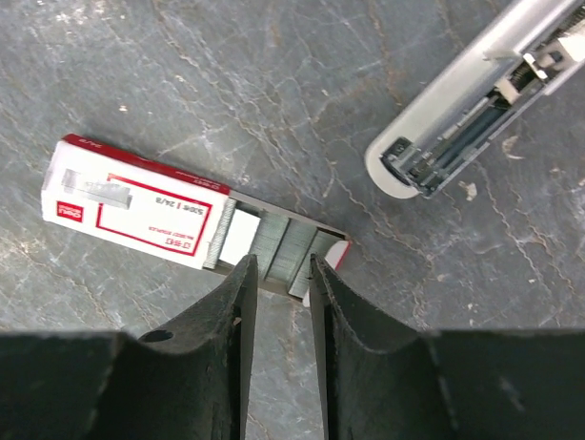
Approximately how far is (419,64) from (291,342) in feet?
0.485

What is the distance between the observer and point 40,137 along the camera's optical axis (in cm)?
15.5

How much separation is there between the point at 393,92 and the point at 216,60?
2.85 inches

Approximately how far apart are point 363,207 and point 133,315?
12.9 cm

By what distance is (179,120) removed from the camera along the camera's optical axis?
0.506 feet

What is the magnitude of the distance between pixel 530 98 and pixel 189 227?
0.138m

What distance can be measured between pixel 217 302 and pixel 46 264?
0.424 feet

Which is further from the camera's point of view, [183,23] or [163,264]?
[163,264]

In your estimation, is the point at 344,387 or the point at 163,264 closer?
the point at 344,387

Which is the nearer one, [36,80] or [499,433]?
[499,433]

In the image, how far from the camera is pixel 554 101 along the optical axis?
15.6cm

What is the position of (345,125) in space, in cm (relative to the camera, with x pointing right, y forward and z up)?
(2.2, 15.7, 4.0)

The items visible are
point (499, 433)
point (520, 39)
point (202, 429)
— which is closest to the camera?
point (499, 433)

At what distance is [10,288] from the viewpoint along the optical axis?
0.600 feet

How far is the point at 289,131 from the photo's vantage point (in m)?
0.158

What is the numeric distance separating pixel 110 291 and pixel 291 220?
0.322 ft

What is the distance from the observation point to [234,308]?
93 millimetres

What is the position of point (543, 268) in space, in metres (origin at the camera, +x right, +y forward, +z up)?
(0.127, 0.188, -0.025)

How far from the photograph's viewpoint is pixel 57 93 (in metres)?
0.148

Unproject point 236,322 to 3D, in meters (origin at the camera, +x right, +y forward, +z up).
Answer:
(-0.013, 0.088, -0.024)

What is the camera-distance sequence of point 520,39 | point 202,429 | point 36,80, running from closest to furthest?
point 202,429, point 520,39, point 36,80

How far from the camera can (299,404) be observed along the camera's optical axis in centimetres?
21.9

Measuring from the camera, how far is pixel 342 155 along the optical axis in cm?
16.2
